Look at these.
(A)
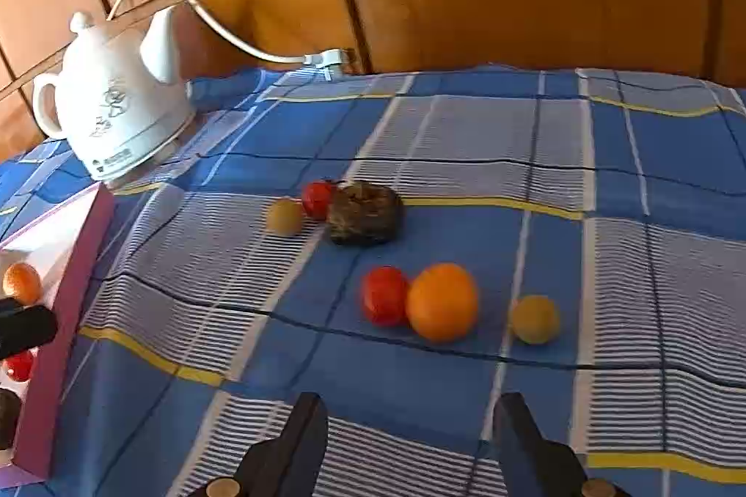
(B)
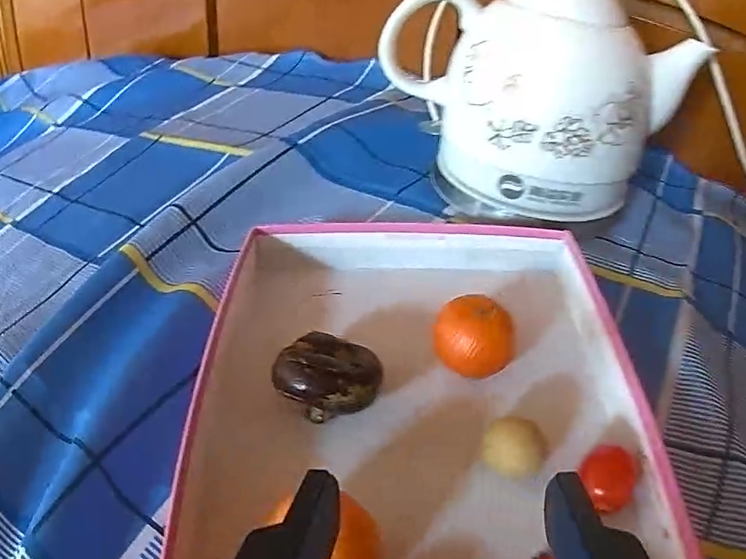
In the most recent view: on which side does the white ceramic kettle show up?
right
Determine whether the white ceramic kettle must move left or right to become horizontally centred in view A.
right
